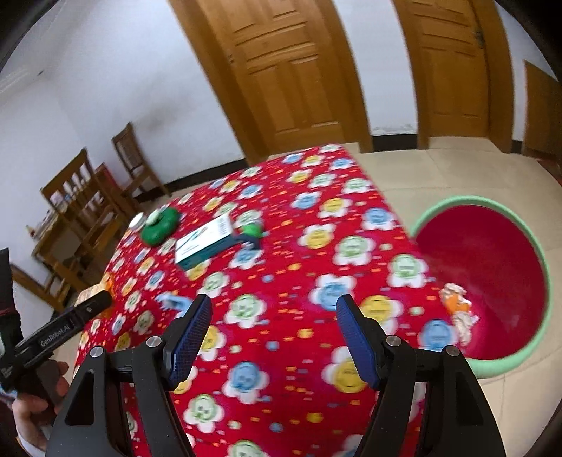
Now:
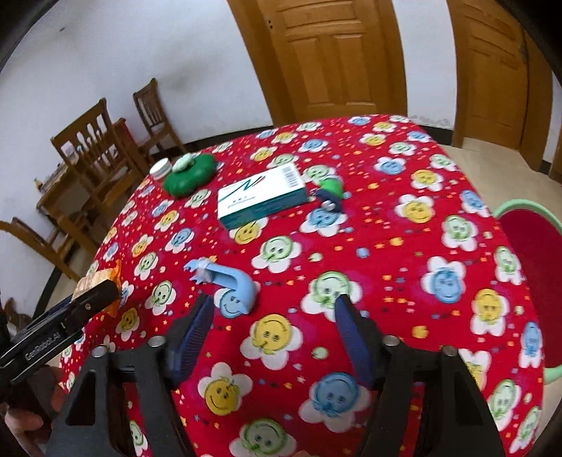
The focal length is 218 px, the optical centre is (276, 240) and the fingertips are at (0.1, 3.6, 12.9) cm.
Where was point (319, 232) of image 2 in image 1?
[241, 266]
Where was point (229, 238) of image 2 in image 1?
[185, 276]
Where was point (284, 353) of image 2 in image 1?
[214, 350]
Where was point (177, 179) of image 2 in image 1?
[150, 231]
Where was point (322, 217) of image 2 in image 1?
[244, 254]
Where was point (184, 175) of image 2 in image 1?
[155, 227]
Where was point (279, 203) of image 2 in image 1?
[216, 247]
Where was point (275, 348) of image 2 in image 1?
[209, 347]
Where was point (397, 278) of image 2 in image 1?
[290, 294]
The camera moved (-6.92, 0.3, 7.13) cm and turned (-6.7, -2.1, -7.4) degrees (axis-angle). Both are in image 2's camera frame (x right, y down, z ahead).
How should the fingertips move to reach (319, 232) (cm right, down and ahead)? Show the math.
Match in image 1: (241, 266)
Lens distortion: small
Corrected for the turn = (241, 266) rotated by (6.7, 2.1, 7.4) degrees = (248, 236)
Disparity in x = 248 - 319 = -71 px
Pixels from centre = 248 - 276 = -28 px
Depth = (focal length · move right - pixels from centre · move ahead) / disparity = (218 · (-6.92) - (-28) · 7.13) / (-71) = (-1508.56 - (-199.64)) / (-71) = -1308.92 / (-71) = 18.4 cm
Right of the camera = (x - centre x) · depth / focal length = (319 - 276) · 18.4 / 218 = 3.6 cm
Down from the camera = (y - centre y) · depth / focal length = (232 - 240) · 18.4 / 218 = -0.7 cm
Offset = (right, down, depth) - fingertips = (3.6, -0.7, 18.4) - (0.1, 3.6, 12.9) = (3.5, -4.3, 5.5) cm
Between the fingers? no
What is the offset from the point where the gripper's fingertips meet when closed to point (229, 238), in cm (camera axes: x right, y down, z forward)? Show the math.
Match in image 1: (185, 276)
Lens distortion: too large to triangulate
Estimated depth ≈ 20.9 cm
Right of the camera = (x - centre x) · depth / focal length = (229 - 276) · 20.9 / 218 = -4.5 cm
Down from the camera = (y - centre y) · depth / focal length = (238 - 240) · 20.9 / 218 = -0.2 cm
Offset = (right, down, depth) - fingertips = (-4.5, -0.2, 20.9) - (0.1, 3.6, 12.9) = (-4.6, -3.8, 8.0) cm
Between the fingers? no
